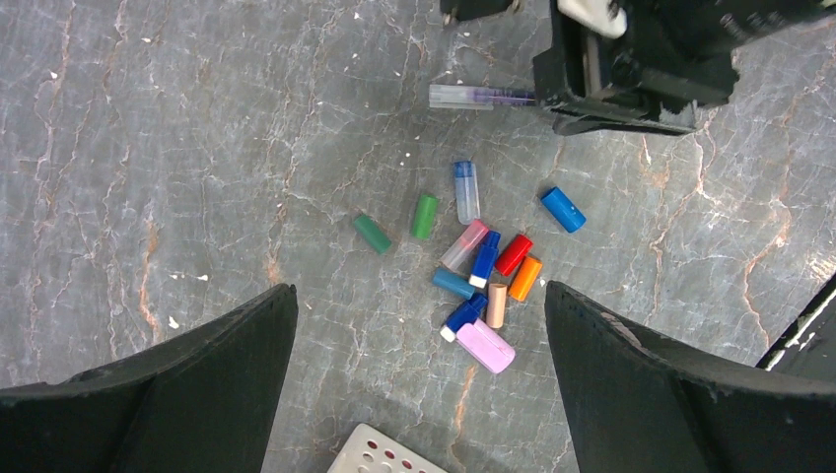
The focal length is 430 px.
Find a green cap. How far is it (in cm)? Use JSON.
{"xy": [367, 227], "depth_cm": 30.3}
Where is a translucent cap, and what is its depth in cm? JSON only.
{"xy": [474, 234], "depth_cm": 29.6}
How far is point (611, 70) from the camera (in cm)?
14.4
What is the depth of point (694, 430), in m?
0.066
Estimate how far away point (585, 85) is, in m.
0.154
